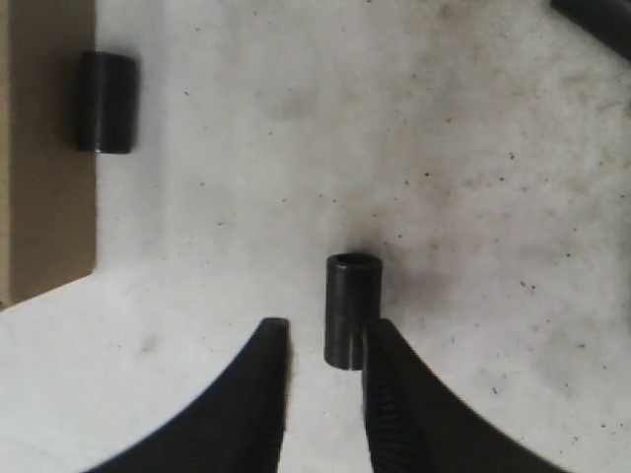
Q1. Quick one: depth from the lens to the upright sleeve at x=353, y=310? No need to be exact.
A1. 6 inches

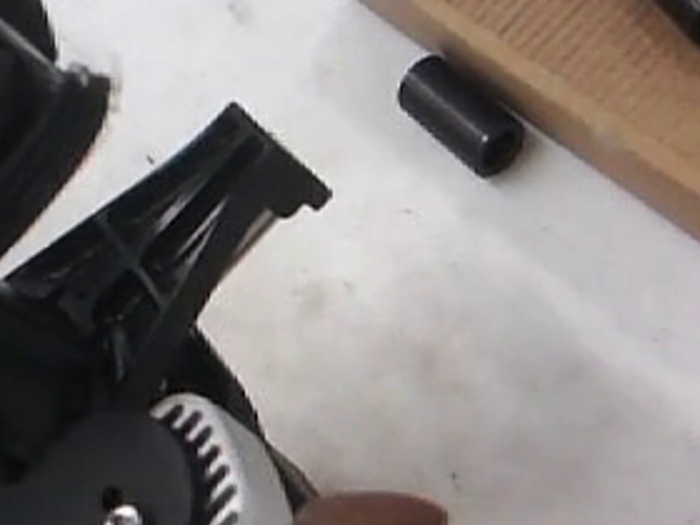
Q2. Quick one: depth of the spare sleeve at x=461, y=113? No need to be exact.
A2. 13 inches

